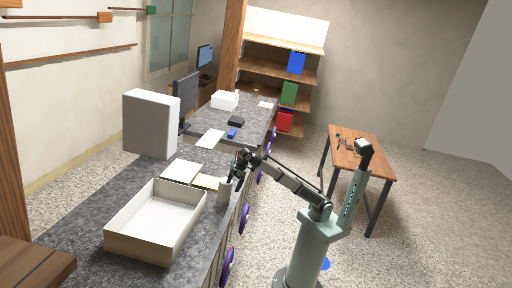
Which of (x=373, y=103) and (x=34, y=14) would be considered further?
(x=373, y=103)

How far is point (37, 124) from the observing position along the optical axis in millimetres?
3241

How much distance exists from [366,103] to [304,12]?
7.688 feet

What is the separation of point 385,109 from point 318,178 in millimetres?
2917

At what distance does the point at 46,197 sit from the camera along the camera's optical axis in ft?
10.98

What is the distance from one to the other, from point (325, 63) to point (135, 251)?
590.9cm

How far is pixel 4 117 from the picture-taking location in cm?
128.1

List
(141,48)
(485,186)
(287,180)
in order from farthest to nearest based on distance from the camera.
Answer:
(485,186)
(141,48)
(287,180)

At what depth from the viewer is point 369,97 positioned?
6660 millimetres

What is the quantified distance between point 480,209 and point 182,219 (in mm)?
5054

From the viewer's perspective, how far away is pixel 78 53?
3445mm

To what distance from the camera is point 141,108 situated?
2.27 m

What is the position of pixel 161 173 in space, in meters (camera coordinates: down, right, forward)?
(0.217, -0.697, 2.260)

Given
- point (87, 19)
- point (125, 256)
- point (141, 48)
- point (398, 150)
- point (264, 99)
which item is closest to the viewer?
point (125, 256)

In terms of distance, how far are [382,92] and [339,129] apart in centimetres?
272.7

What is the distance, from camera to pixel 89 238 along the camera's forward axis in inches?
62.53

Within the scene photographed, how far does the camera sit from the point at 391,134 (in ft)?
22.57

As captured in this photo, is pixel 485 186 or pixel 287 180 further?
pixel 485 186

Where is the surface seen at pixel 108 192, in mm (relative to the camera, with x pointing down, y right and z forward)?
(309, -940, 1953)

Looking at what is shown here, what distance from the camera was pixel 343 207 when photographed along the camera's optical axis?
90.12 inches

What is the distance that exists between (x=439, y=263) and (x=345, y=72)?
4204 millimetres

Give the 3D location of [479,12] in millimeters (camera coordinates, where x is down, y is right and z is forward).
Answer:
(-2457, 4176, 5728)

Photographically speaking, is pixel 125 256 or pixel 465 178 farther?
pixel 465 178
